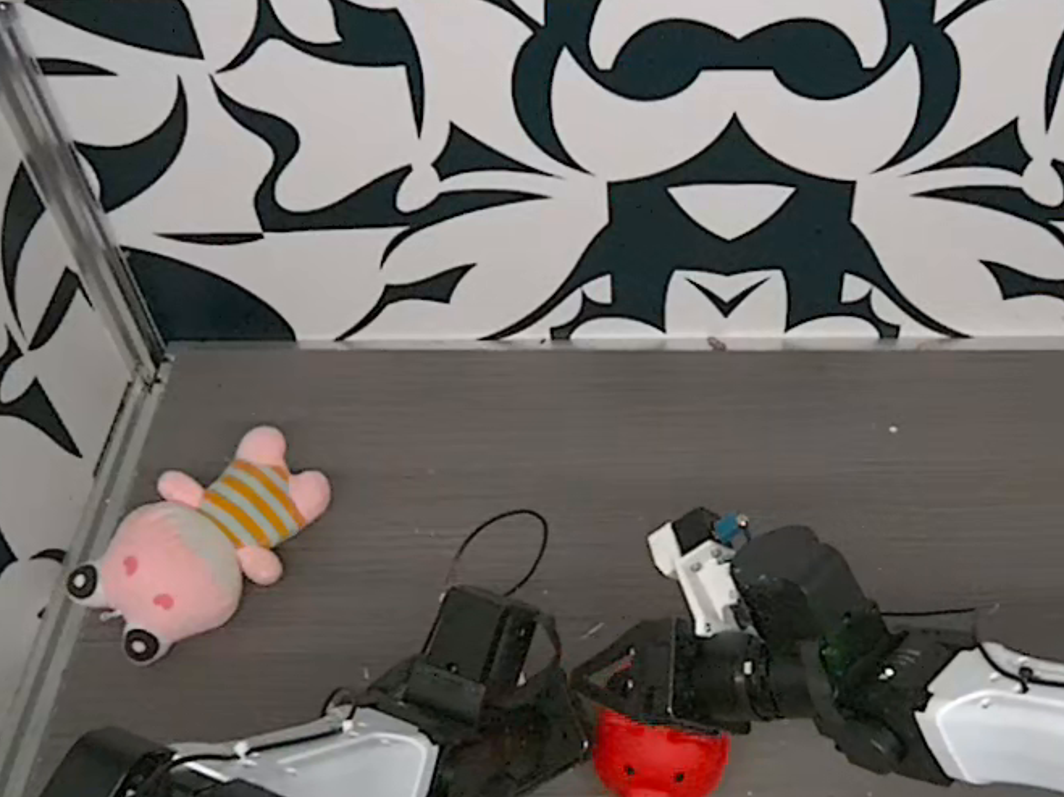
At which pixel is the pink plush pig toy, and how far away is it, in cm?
(181, 562), 97.7 cm
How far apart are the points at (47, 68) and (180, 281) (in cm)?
23.5
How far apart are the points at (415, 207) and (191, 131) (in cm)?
20.3
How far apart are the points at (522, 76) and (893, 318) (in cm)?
44.8
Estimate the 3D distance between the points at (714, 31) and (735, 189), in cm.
15.6
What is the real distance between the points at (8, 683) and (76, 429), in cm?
24.8
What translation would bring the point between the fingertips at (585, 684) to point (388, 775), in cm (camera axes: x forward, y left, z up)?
-21.4, 8.6, -1.0
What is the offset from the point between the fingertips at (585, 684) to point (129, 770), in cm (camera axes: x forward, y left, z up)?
-35.4, 15.8, 2.7
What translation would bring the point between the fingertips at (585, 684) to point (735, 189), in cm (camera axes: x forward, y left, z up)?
27.6, -11.8, 40.8
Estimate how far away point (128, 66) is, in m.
1.03
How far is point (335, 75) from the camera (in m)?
1.03
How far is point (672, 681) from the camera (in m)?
0.76
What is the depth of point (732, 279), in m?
1.22
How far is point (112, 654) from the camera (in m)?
0.99
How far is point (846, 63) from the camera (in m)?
1.03
